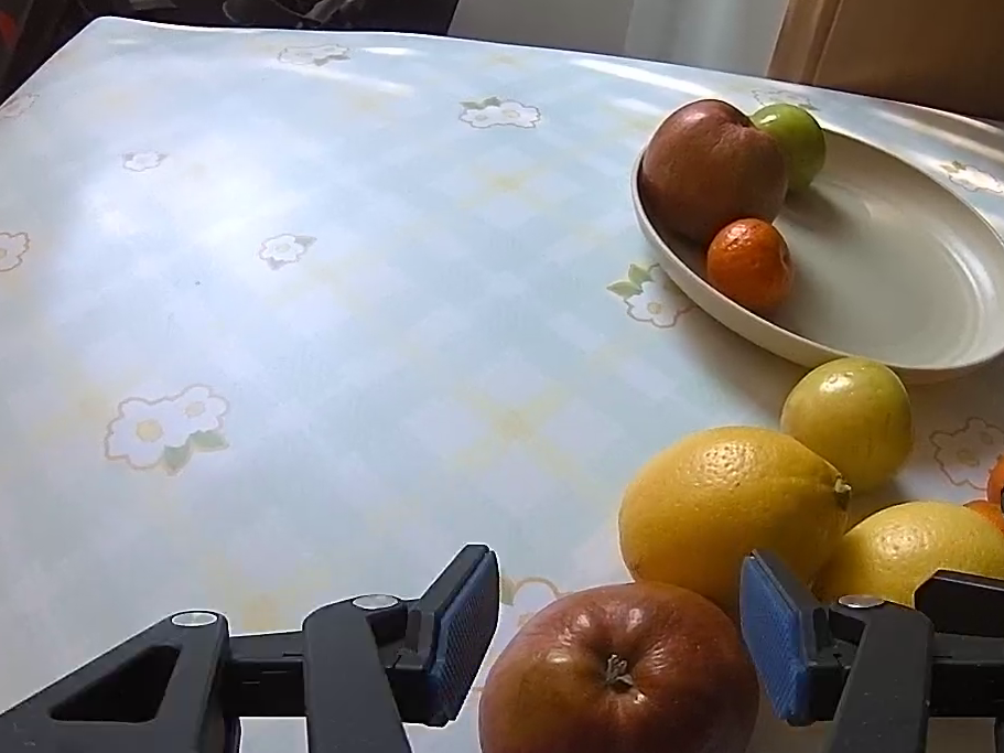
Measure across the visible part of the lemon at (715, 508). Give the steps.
Real size ≈ 5.8 cm
Endpoints: (633, 478), (831, 552)
Size in pixels = √((831 − 633)² + (552 − 478)²) = 211 px
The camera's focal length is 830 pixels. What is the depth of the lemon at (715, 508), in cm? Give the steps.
Depth = focal length × real size / size in pixels = 830 × 5.8 / 211 = 22.8 cm
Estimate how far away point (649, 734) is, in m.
0.161
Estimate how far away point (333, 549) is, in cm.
23.4
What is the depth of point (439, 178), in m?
0.382
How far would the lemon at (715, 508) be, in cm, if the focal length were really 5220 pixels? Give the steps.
Depth = focal length × real size / size in pixels = 5220 × 5.8 / 211 = 143.5 cm
